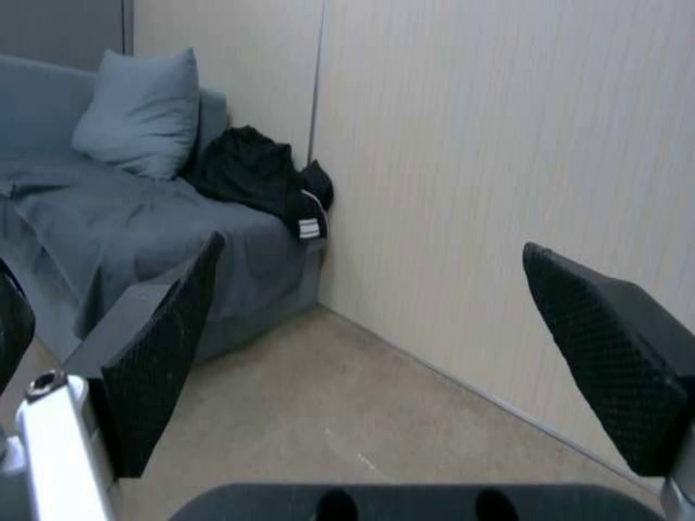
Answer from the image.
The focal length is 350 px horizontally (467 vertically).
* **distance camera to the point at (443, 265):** 102.4 cm
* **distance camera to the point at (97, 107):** 145.2 cm
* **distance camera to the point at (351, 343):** 112.3 cm
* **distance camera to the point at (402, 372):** 102.6 cm
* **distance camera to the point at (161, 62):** 128.9 cm
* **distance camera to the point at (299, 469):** 69.3 cm
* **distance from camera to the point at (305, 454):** 72.3 cm
